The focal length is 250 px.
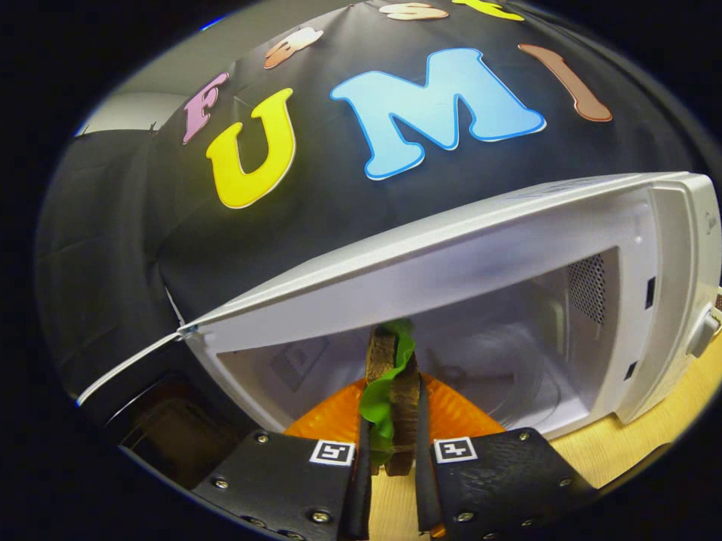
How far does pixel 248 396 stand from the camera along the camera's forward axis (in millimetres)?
146

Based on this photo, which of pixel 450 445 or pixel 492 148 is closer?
pixel 450 445

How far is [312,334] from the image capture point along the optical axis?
0.362 ft

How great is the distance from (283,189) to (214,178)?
0.260 metres

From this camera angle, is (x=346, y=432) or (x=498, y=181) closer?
(x=346, y=432)

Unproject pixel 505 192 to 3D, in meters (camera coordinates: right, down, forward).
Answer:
(0.234, -0.154, 0.342)

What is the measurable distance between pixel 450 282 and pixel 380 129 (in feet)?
1.373

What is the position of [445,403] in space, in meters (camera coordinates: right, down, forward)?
(0.037, 0.071, 0.094)

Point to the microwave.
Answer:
(711, 225)

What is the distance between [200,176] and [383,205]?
0.566 m

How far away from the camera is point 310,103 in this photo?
40.8 cm

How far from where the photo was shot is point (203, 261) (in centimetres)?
61.9

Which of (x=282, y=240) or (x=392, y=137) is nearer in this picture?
(x=392, y=137)

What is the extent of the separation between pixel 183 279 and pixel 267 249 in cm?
41.4

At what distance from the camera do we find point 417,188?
392 millimetres

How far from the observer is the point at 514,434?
53 millimetres

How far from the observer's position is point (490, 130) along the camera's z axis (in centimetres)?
31.4

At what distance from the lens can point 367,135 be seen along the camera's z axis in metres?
0.391
